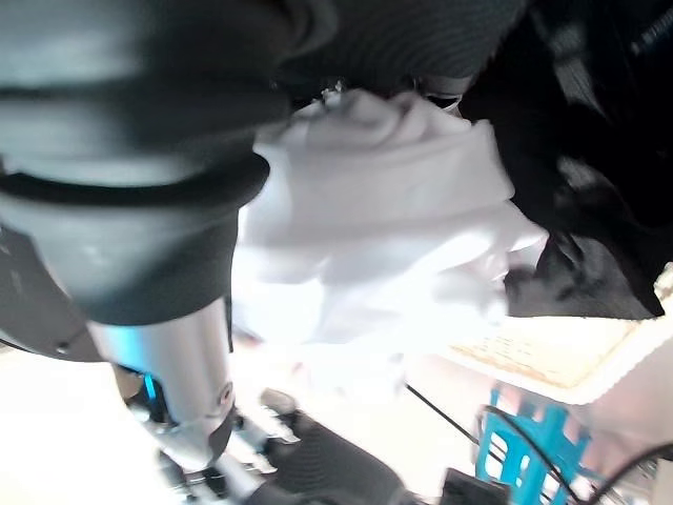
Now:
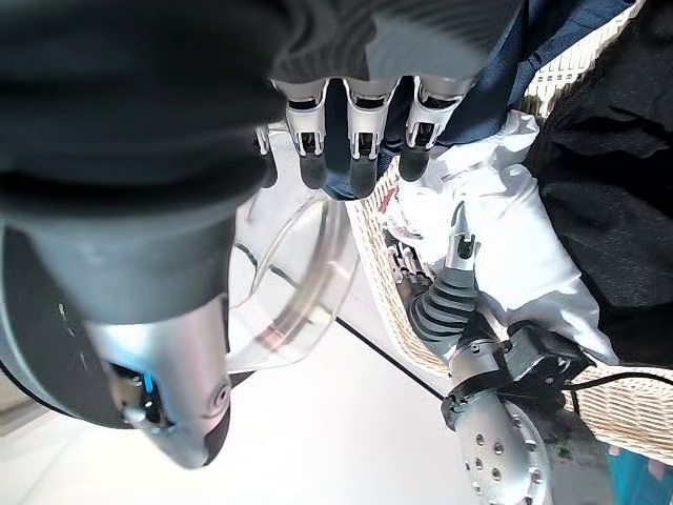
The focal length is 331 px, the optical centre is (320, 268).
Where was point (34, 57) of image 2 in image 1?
on the gripper
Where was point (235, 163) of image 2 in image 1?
on the gripper
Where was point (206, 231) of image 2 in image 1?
on the gripper
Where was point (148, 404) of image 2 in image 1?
on the gripper
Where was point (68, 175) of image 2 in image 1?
on the gripper
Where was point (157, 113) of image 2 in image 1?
on the gripper
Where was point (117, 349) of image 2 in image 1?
on the gripper
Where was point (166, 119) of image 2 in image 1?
on the gripper
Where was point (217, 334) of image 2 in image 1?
on the gripper
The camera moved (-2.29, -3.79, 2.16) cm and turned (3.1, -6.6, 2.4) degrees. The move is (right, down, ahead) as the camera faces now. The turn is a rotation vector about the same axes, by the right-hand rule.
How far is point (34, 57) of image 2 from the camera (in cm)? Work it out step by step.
In image 1: it moves with the camera, so can't triangulate
Estimated depth ≈ 4.1 cm
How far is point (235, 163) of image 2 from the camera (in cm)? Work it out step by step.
In image 1: it moves with the camera, so can't triangulate
Estimated depth ≈ 6.1 cm
